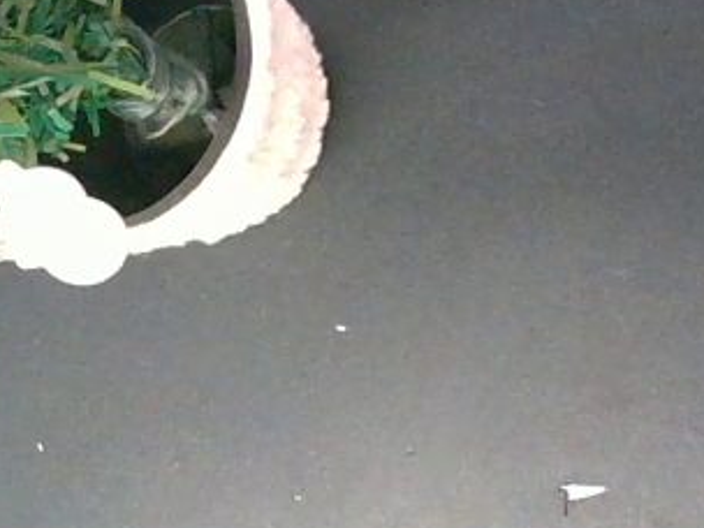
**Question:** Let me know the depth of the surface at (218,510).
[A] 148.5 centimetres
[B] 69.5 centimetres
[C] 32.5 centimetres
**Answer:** [C]

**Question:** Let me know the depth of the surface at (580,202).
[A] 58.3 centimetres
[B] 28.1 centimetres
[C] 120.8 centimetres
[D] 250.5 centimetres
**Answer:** [B]

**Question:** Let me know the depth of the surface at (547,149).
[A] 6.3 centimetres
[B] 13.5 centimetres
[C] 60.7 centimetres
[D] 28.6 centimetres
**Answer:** [D]

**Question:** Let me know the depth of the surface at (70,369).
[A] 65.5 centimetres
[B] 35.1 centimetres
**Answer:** [B]

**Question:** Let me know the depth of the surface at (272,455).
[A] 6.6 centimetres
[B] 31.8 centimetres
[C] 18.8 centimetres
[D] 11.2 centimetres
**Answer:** [B]

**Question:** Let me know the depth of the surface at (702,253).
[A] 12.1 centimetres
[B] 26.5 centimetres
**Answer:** [B]

